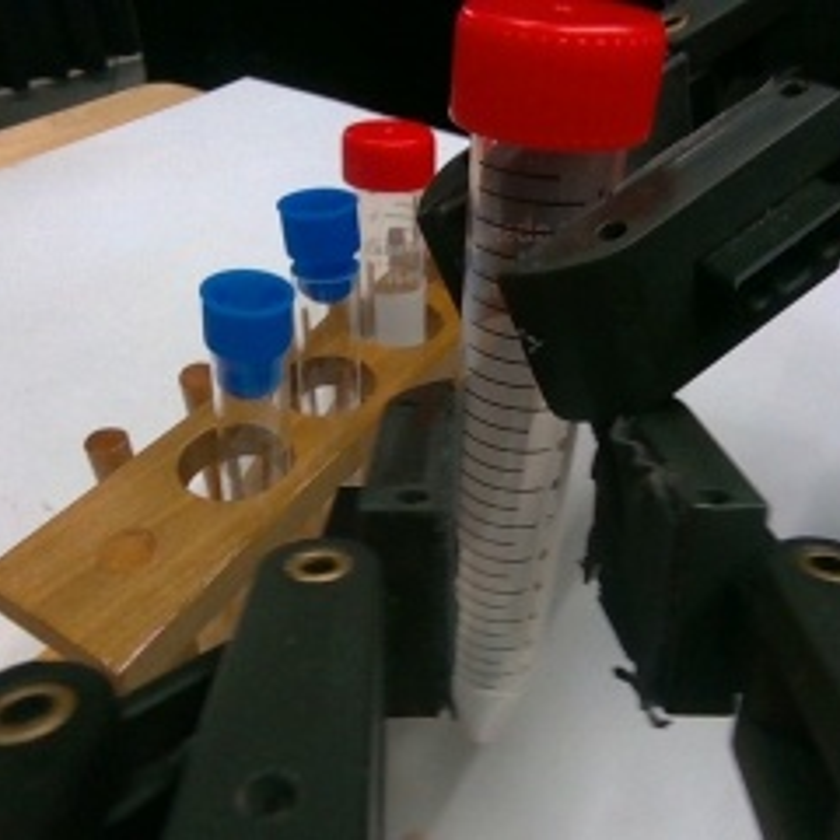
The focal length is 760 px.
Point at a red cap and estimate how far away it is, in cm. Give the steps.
Location: (558, 61)
Edges: (453, 75), (659, 75)
Apparent span = 659 - 453 = 206 px
Physical span ≈ 2.1 cm
Distance = focal length × physical span / apparent span = 760 × 2.1 / 206 = 7.7 cm
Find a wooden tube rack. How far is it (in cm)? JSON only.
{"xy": [131, 568], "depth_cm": 13.1}
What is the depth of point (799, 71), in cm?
12.7
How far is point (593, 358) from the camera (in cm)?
8.2
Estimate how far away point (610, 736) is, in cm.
20.4
